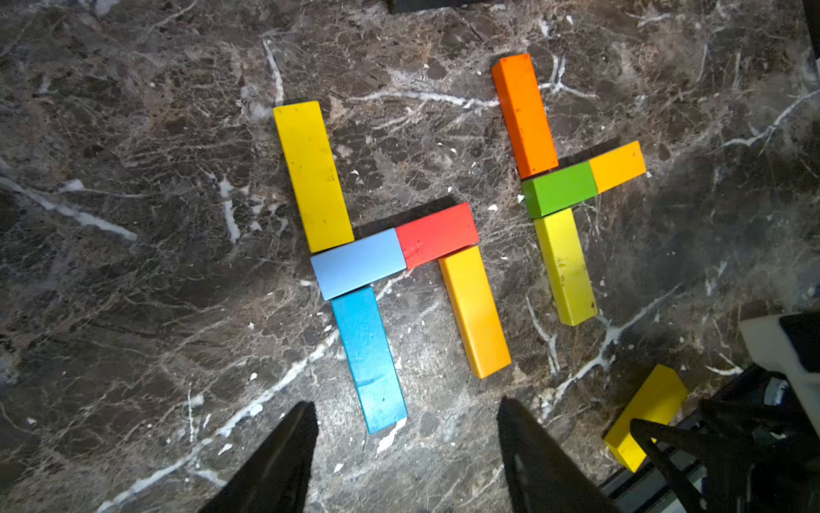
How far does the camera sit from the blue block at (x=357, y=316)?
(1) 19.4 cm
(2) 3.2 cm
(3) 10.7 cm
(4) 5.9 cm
1
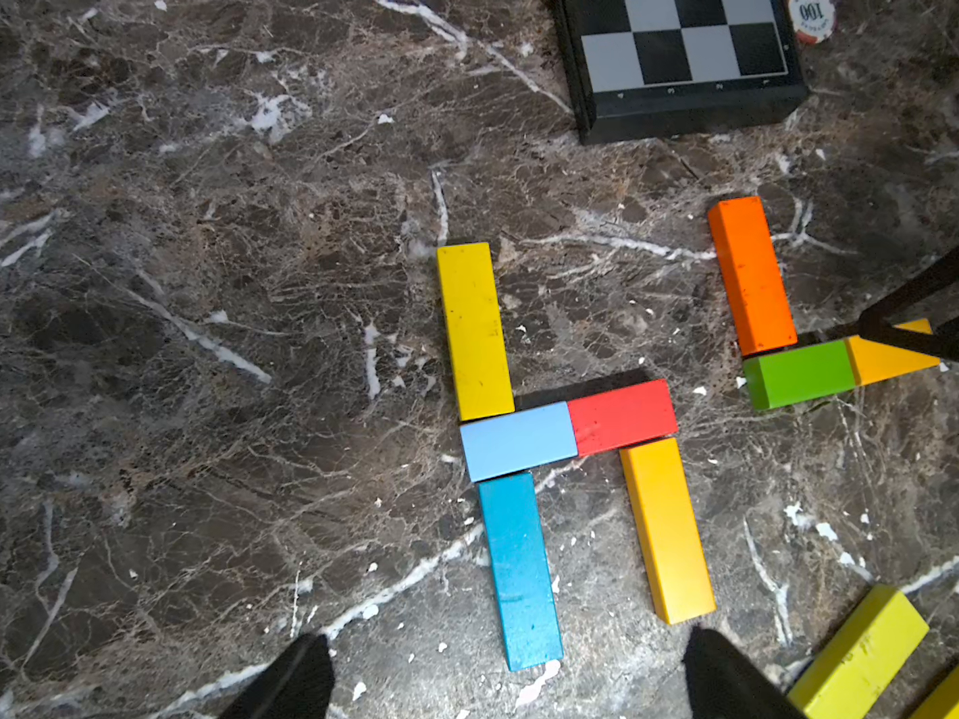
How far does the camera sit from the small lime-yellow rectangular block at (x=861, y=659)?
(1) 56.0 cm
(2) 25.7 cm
2
